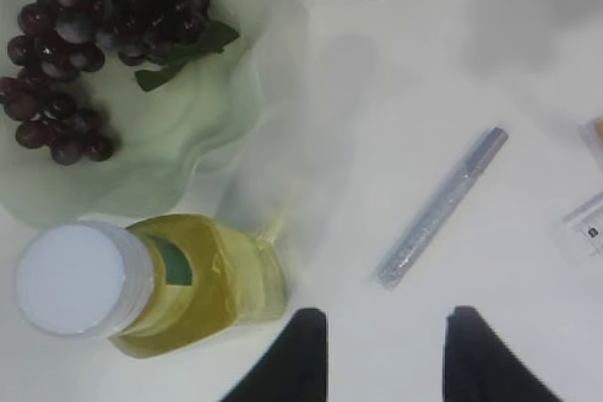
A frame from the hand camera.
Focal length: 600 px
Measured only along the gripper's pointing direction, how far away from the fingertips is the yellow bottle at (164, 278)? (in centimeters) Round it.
10 cm.
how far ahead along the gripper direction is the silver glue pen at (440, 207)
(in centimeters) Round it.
26 cm.
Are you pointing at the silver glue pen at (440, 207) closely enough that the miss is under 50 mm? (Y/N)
N.
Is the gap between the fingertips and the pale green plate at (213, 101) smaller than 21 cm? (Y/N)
N.
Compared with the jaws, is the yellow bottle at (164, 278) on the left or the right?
Left.
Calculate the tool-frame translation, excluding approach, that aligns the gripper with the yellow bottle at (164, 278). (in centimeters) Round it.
8 cm left / 4 cm down.
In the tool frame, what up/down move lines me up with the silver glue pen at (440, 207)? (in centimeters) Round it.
8 cm down.
